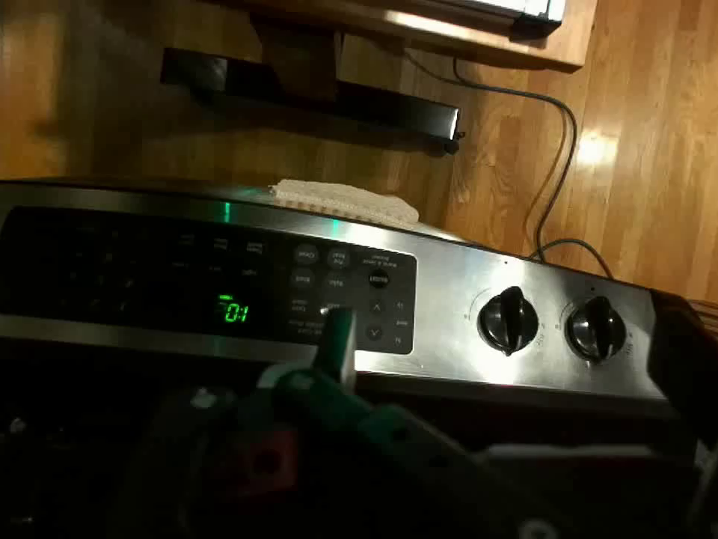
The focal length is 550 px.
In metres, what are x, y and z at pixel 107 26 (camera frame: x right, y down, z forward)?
(-0.523, -0.507, 1.189)

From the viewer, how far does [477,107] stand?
1.30 m

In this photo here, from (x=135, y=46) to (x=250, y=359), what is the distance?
103.5cm

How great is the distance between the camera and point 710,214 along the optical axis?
1374 mm

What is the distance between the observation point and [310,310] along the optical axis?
0.42 m

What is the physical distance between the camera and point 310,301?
42.6 centimetres

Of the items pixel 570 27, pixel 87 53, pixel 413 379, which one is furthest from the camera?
pixel 87 53

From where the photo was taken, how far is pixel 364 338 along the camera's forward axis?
1.372 feet

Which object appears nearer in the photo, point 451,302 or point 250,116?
point 451,302

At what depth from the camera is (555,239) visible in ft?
4.47

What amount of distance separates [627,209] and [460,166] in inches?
18.02

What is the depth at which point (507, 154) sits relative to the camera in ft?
4.31

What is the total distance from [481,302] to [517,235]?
948 millimetres

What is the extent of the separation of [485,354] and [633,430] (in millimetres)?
136

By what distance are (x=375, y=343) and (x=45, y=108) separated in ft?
3.61

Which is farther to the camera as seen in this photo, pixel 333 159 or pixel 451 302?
pixel 333 159

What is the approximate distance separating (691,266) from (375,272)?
127.5cm

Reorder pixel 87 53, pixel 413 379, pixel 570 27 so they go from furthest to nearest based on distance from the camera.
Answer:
pixel 87 53
pixel 570 27
pixel 413 379

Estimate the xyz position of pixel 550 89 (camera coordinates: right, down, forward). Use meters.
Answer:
(0.469, -0.442, 1.319)

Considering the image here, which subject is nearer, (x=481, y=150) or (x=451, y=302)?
(x=451, y=302)

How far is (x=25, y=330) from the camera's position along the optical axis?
397mm

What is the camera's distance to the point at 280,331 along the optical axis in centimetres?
41.5

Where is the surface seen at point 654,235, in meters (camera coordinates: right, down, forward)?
(0.767, -0.088, 1.374)
